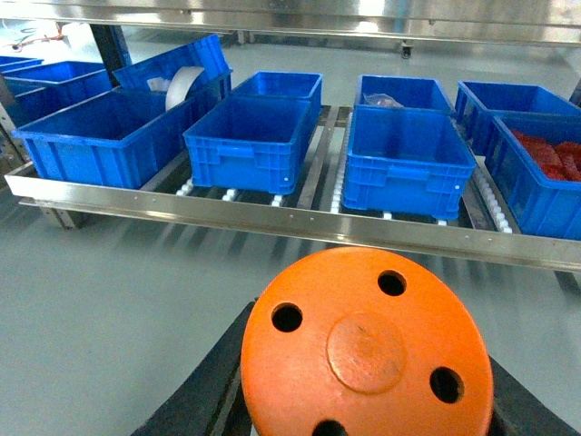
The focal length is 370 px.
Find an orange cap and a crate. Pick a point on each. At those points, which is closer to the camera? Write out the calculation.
Orange cap: at (359, 345), depth ~ 6.6 cm
Crate: at (428, 173), depth ~ 90.9 cm
Depths: 6.6 < 90.9
Closer: orange cap
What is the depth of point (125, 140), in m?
0.983
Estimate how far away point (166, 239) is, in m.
1.426
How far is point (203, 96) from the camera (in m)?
1.443
